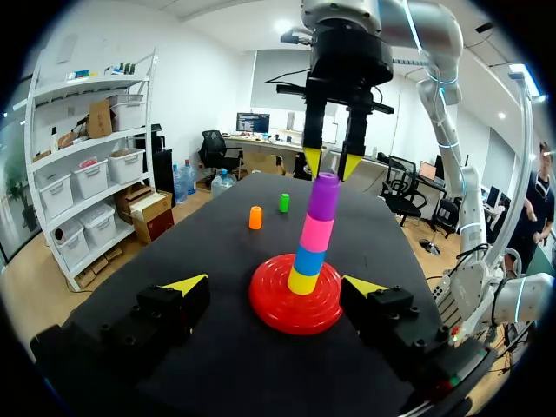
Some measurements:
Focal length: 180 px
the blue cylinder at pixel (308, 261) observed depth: 10.1 in
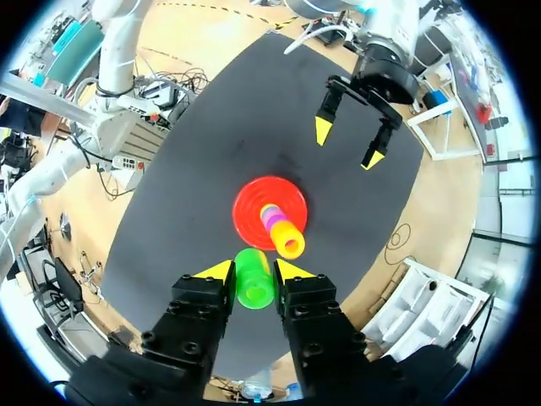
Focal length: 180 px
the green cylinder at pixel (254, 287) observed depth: 3.8 in
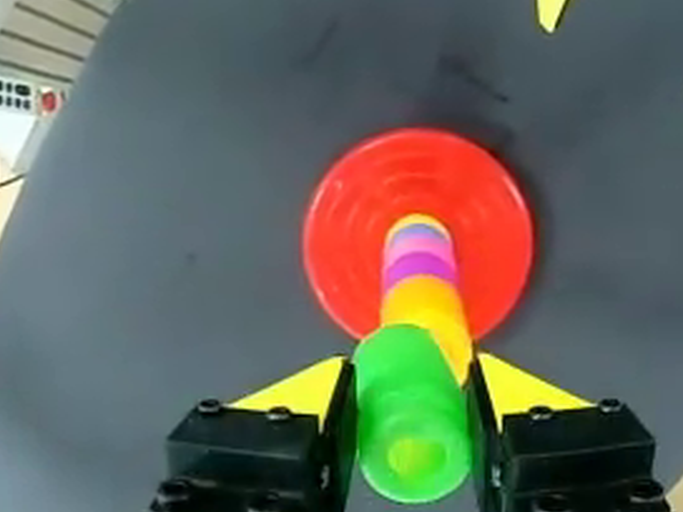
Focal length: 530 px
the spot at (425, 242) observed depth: 11.7 in
